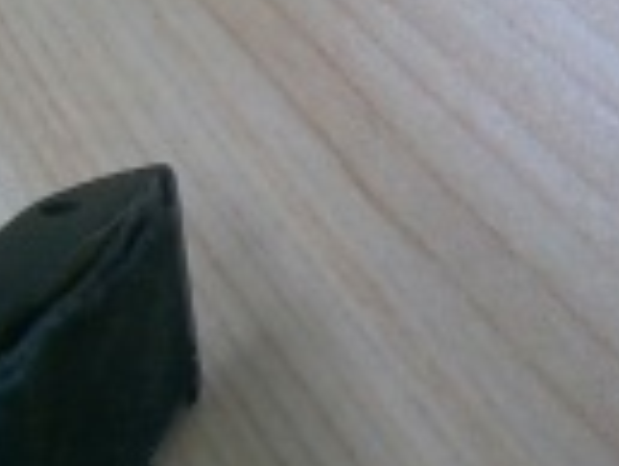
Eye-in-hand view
<question>Does the spot at 439,386 lie beyond 6.9cm of the camera? True or false?</question>
<answer>True</answer>
<question>What's the depth to the spot at 50,319?</question>
<answer>Approximately 6.9cm</answer>
<question>Can you measure the spot at 103,295 to the spot at 199,175?</question>
<answer>Approximately 4.2cm</answer>
<question>Give me the depth of the spot at 496,252.</question>
<answer>Approximately 10.5cm</answer>
<question>Which of the spot at 199,175 and the spot at 103,295 is the camera farther from?</question>
<answer>The spot at 199,175</answer>
<question>Say the depth of the spot at 295,189.</question>
<answer>Approximately 11.2cm</answer>
<question>i need the depth for the spot at 304,295</question>
<answer>Approximately 10.7cm</answer>
